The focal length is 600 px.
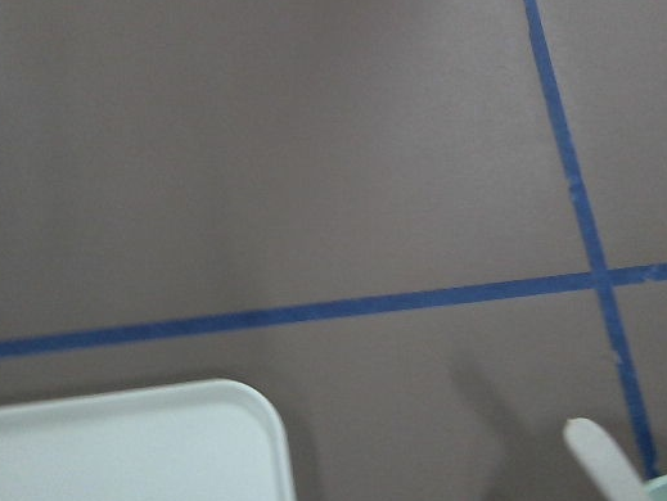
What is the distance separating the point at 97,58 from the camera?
1.324ft

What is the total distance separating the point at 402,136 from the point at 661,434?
230mm

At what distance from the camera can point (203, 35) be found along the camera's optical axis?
40.5 cm

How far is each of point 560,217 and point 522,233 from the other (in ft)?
0.085

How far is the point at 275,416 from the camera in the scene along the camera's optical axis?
1.108 feet

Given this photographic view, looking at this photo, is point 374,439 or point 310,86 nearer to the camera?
point 374,439

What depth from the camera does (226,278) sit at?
1.200 ft

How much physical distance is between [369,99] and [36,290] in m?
0.240

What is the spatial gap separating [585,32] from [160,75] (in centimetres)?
28.5

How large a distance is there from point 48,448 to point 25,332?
0.071 metres

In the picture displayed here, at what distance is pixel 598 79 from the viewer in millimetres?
388

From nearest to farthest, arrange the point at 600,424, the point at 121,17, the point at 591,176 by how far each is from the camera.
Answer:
the point at 600,424 < the point at 591,176 < the point at 121,17

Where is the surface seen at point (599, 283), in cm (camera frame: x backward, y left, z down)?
(-35.7, -15.9, 2.0)

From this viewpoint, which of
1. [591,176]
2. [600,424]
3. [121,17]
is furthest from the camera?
[121,17]

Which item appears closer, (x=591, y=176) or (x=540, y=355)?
(x=540, y=355)

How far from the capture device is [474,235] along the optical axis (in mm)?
367

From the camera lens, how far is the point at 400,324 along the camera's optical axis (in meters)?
0.353

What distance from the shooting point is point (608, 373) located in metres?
0.344

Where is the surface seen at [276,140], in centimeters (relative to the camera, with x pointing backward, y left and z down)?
(-38.5, 3.6, -7.1)

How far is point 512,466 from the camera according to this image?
0.335m

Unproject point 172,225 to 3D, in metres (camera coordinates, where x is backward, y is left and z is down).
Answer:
(-0.374, 0.101, -0.016)

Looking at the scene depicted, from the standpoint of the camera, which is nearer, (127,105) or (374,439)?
(374,439)

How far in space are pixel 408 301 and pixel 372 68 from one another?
6.18 inches
